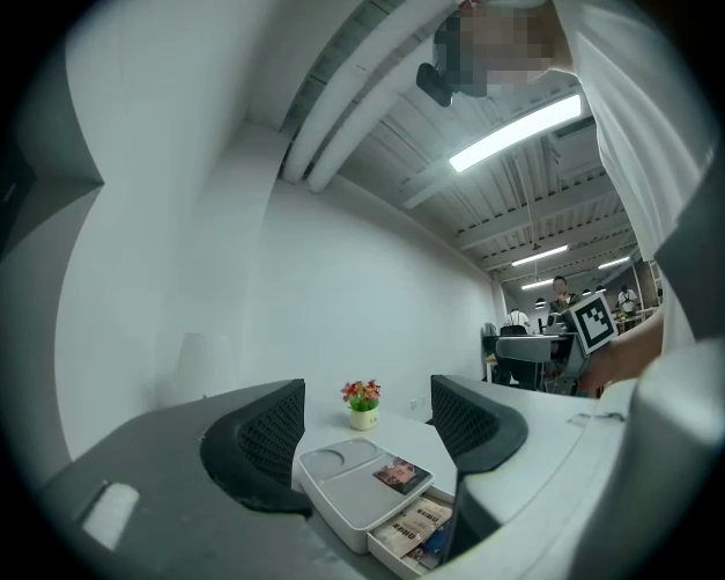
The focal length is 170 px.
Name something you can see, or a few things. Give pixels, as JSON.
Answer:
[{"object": "tray", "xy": [355, 491]}]

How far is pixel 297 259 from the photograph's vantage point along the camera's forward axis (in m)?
1.215

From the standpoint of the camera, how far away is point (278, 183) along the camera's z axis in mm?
1223

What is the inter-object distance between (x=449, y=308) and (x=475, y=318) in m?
1.111

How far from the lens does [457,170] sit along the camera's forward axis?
1203mm

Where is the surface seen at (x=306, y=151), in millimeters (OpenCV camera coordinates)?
(-406, -1013, 1040)

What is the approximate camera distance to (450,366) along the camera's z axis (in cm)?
213.9

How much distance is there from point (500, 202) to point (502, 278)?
2837mm

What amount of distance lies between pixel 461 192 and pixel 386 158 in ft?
3.993

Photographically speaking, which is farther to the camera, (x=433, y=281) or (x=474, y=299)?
(x=474, y=299)

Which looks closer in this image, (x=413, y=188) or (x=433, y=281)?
(x=413, y=188)

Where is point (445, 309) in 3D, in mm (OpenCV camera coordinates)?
(1175, 280, 2317)

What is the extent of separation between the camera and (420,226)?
2288 mm

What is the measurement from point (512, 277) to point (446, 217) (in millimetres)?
3055

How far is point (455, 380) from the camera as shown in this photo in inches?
3.11

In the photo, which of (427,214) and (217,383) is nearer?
(217,383)

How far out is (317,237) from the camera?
1353mm

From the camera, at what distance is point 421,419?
1.602m
